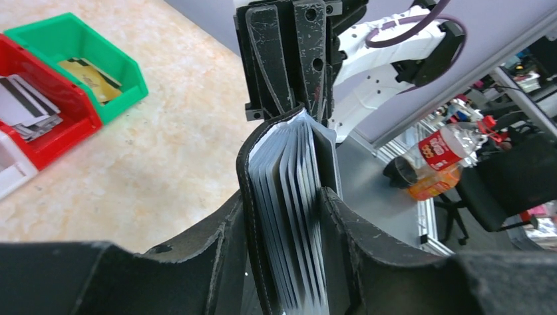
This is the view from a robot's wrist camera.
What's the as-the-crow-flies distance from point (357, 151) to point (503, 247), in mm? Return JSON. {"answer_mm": 3125}
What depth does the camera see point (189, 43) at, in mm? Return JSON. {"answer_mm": 770}
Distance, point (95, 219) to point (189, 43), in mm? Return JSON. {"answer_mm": 519}
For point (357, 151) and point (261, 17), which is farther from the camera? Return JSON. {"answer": "point (357, 151)"}
